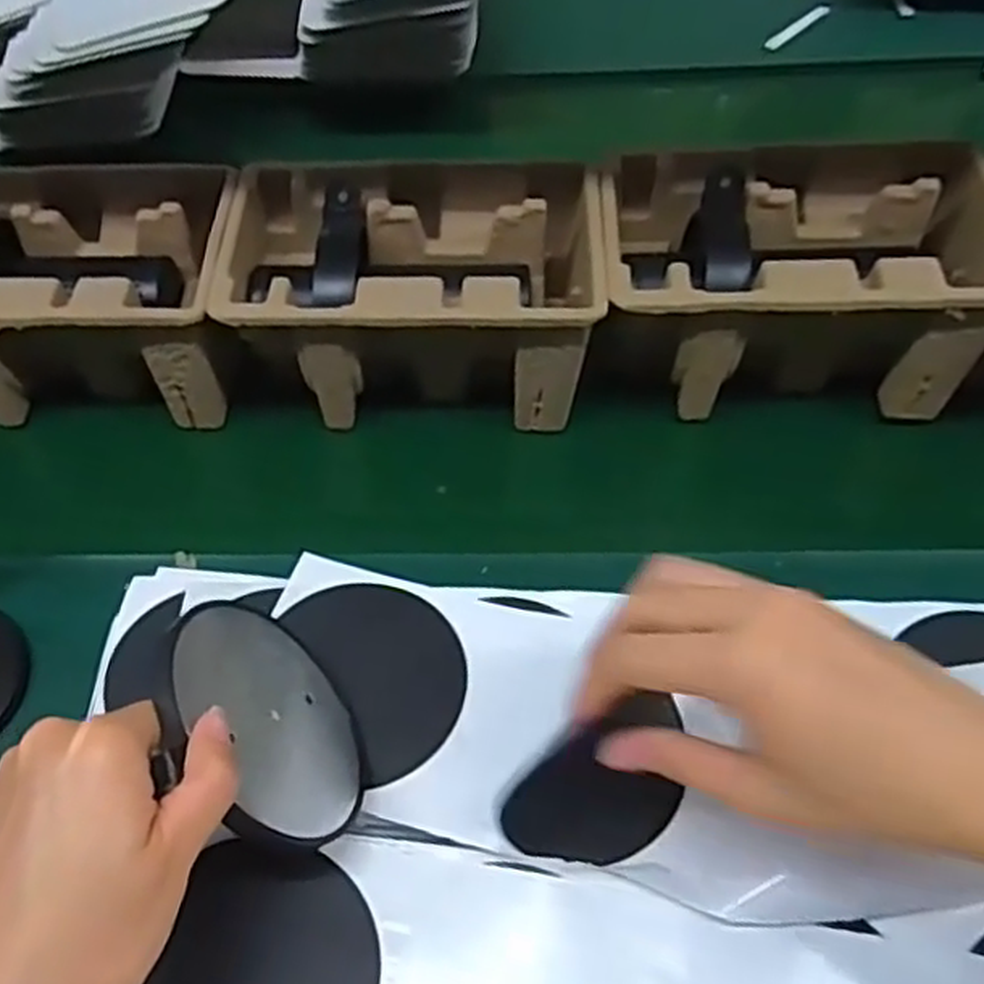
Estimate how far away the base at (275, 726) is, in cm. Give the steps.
Edge pixels: (173, 629), (346, 829)
True size ~ 10.1 cm
Size in the image = sqrt((346 - 173)**2 + (829 - 629)**2) = 264 px
Focal length ~ 920 px
Distance = focal length * true size / size in the image = 920 * 10.1 / 264 = 35.2 cm
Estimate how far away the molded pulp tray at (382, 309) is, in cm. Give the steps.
Edge pixels: (208, 297), (607, 297)
True size ~ 25.2 cm
Size in the image = 607 - 208 = 399 px
Distance = focal length * true size / size in the image = 920 * 25.2 / 399 = 58.1 cm
